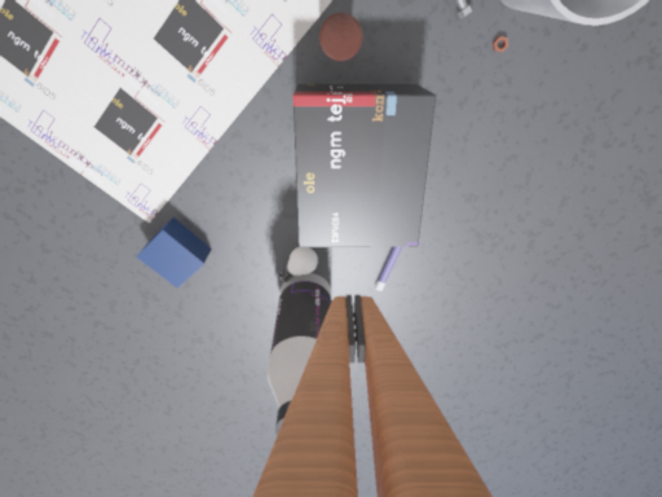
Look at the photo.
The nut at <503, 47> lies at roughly 0.305 meters from the camera.
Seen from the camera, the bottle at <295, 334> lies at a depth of 0.318 meters.
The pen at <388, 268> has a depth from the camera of 0.390 meters.
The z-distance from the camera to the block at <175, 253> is 0.354 meters.
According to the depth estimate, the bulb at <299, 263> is 0.365 meters from the camera.
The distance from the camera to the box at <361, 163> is 0.287 meters.
